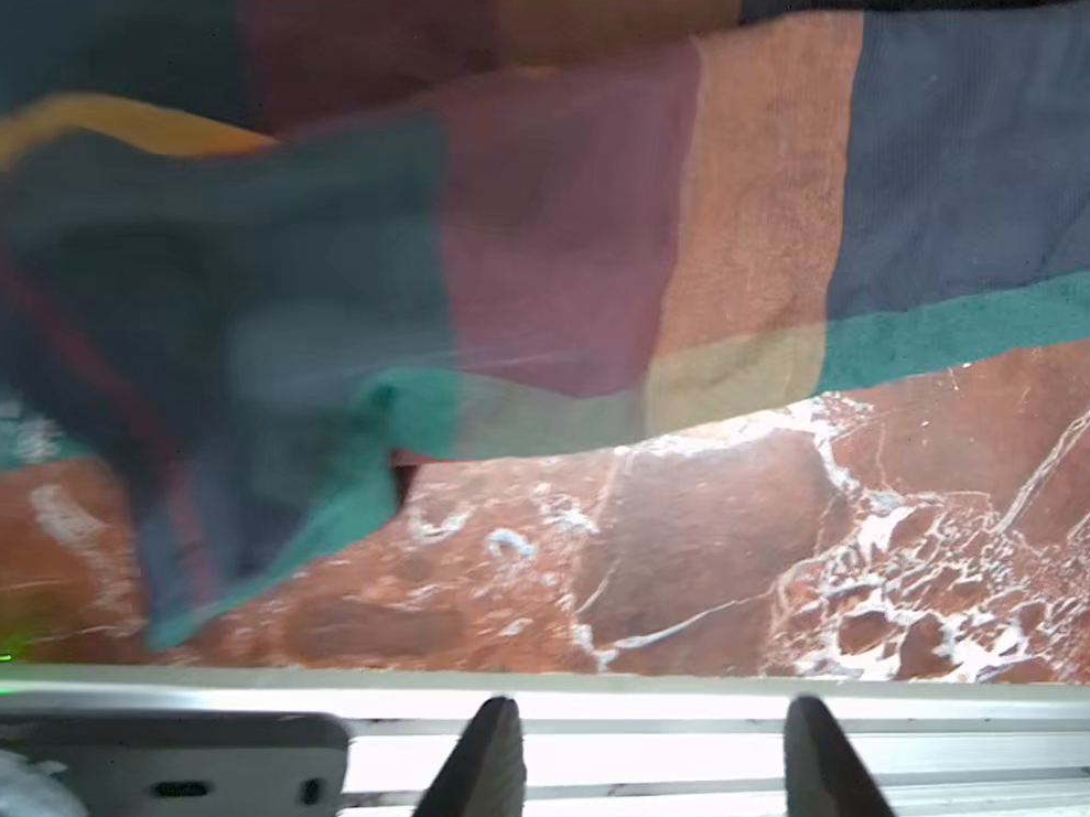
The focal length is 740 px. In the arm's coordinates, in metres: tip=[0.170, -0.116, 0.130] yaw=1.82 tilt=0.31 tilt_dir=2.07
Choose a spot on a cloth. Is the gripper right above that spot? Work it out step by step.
Cloth: at (788, 29)
Going straight down, the gripper lands at: (531, 390)
Gap right in the picture ≈ 0.060 m
Gap up in the picture ≈ 0.077 m
Picture right, in the arm's axes = (cos(yaw), sin(yaw)) = (cos(1.82), sin(1.82)) = (-0.247, 0.969)
Picture up, in the arm's axes = (-sin(yaw), cos(yaw)) = (-0.969, -0.247)
Move = gap right × picture right + gap up × picture up = 0.060 × (-0.247, 0.969) + 0.077 × (-0.969, -0.247) = (-0.089, 0.039) m
Target = tip + move = (0.170, -0.116) + (-0.089, 0.039) = (0.081, -0.077) m
Distance to move = √((-0.089)² + 0.039²) = 0.097 m
Lined up (within 0.02 m)? 0.097 ≥ 0.02, so no
